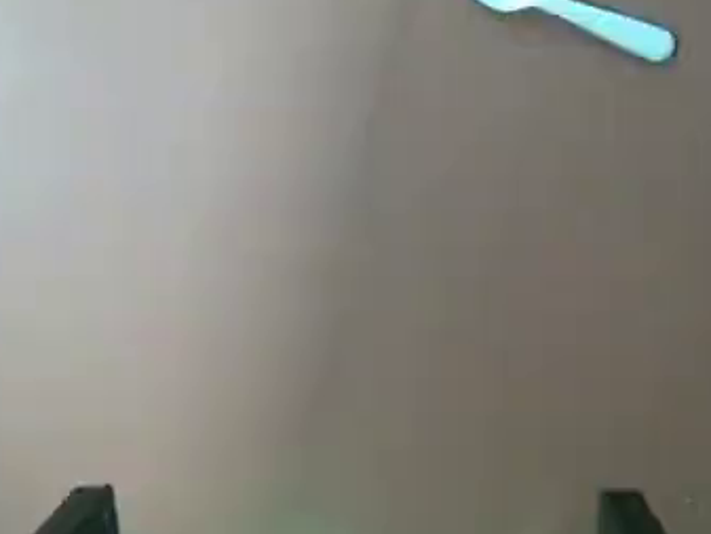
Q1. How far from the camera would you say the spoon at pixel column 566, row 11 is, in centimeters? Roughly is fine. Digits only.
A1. 54

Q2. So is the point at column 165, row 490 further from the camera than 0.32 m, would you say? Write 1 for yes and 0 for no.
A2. 1

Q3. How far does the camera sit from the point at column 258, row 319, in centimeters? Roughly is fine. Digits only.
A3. 62

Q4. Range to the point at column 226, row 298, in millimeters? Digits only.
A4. 617

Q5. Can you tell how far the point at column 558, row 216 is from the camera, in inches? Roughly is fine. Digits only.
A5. 23

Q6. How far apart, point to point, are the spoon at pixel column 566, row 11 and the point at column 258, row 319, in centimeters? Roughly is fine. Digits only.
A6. 31

